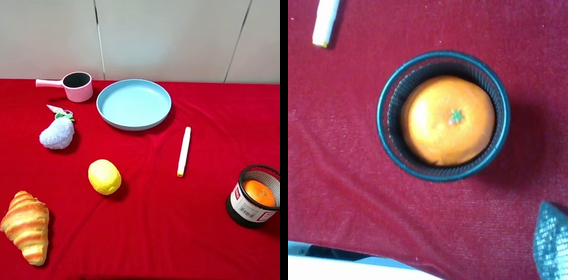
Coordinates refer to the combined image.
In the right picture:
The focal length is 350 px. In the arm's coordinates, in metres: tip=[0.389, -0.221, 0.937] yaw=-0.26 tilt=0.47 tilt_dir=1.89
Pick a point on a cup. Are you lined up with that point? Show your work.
Cup: pixel (390, 125)
Going straight down, the gripper lands at: (438, 185)
Offset right in the image ≈ -0.037 m
Offset up in the image ≈ 0.043 m
Image right, in the arm's axes = (cos(yaw), sin(yaw)) = (cos(-0.26), sin(-0.26)) = (0.966, -0.257)
Image up, in the arm's axes = (-sin(yaw), cos(yaw)) = (0.257, 0.966)
Move = offset right × image right + offset up × image up = -0.037 × (0.966, -0.257) + 0.043 × (0.257, 0.966) = (-0.025, 0.051) m
New position = tip + move = (0.389, -0.221) + (-0.025, 0.051) = (0.364, -0.170) m
Distance to move = √((-0.025)² + 0.051²) = 0.057 m
Lined up (within 0.02 m)? 0.057 ≥ 0.02, so no
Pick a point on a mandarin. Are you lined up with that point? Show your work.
Mandarin: pixel (450, 119)
Going straight down, the gripper lands at: (438, 185)
Offset right in the image ≈ 0.006 m
Offset up in the image ≈ 0.047 m
Image right, in the arm's axes = (cos(yaw), sin(yaw)) = (cos(-0.26), sin(-0.26)) = (0.966, -0.257)
Image up, in the arm's axes = (-sin(yaw), cos(yaw)) = (0.257, 0.966)
Move = offset right × image right + offset up × image up = 0.006 × (0.966, -0.257) + 0.047 × (0.257, 0.966) = (0.018, 0.044) m
New position = tip + move = (0.389, -0.221) + (0.018, 0.044) = (0.407, -0.177) m
Distance to move = √(0.018² + 0.044²) = 0.048 m
Lined up (within 0.02 m)? 0.048 ≥ 0.02, so no
